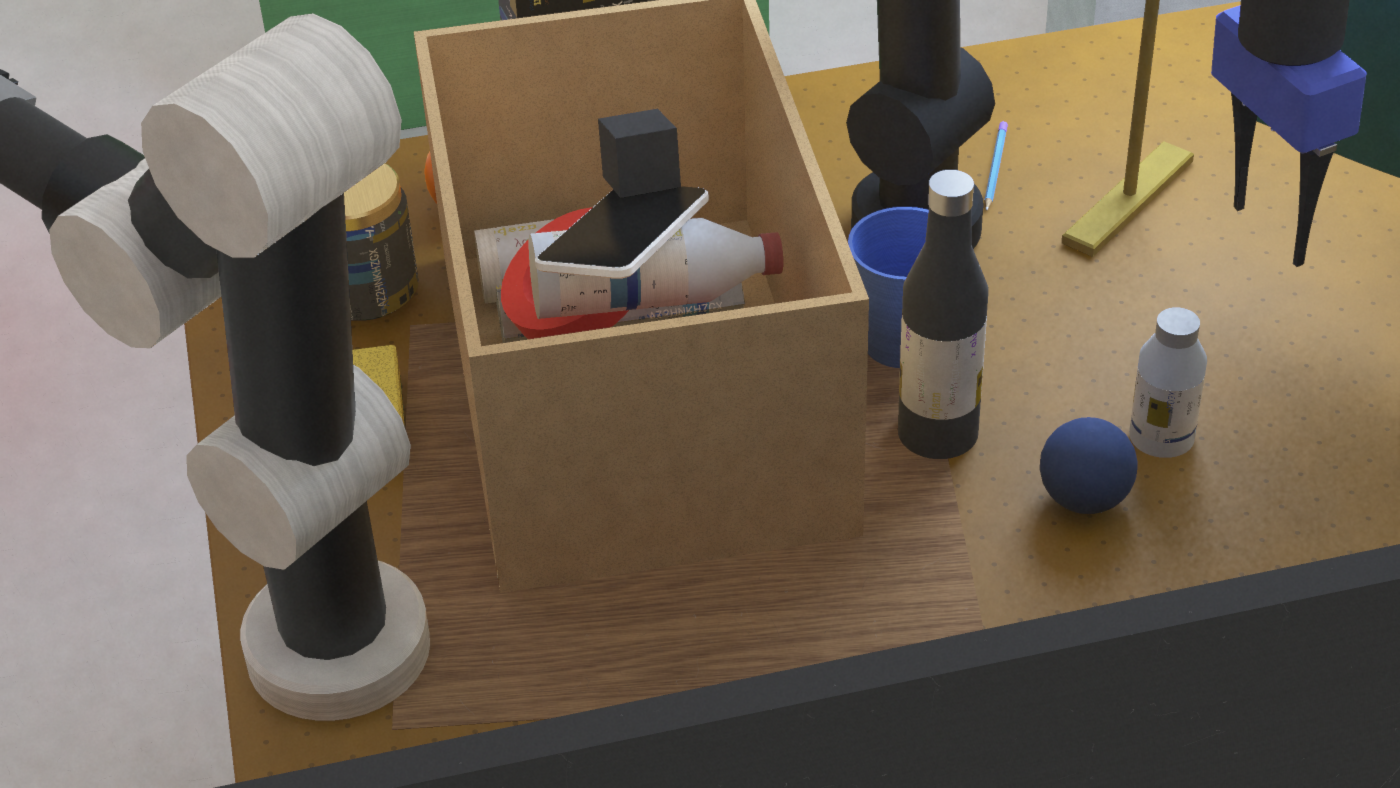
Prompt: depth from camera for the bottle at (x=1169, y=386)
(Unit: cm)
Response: about 162 cm

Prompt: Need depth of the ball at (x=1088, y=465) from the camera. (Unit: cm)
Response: about 158 cm

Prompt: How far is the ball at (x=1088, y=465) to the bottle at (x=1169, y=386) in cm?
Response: about 9 cm

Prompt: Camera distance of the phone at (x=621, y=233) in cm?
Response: about 159 cm

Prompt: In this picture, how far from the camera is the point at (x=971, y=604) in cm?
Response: about 157 cm

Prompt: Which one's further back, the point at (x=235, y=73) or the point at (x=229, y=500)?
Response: the point at (x=229, y=500)

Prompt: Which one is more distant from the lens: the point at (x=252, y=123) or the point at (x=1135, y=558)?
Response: the point at (x=1135, y=558)

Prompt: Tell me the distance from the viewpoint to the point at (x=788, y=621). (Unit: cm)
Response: about 156 cm

